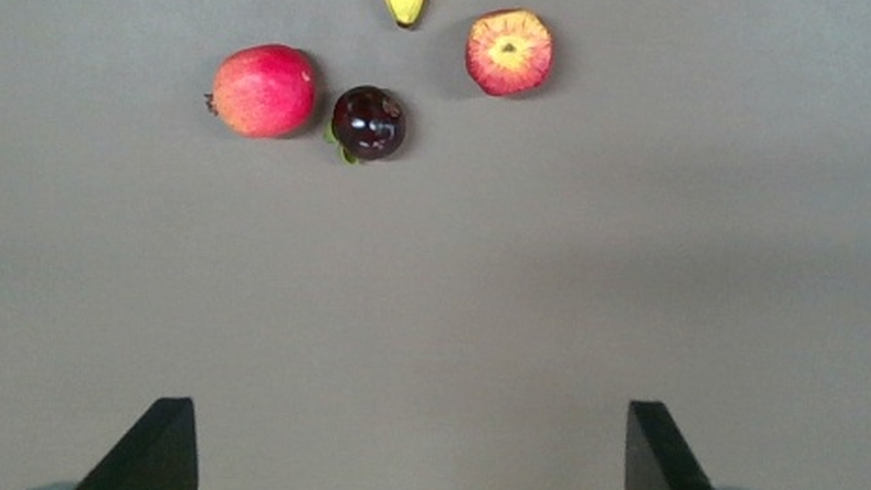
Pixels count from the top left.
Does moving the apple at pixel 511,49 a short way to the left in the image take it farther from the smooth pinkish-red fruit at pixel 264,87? no
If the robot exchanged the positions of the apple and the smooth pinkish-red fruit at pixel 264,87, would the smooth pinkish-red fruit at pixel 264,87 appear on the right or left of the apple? right
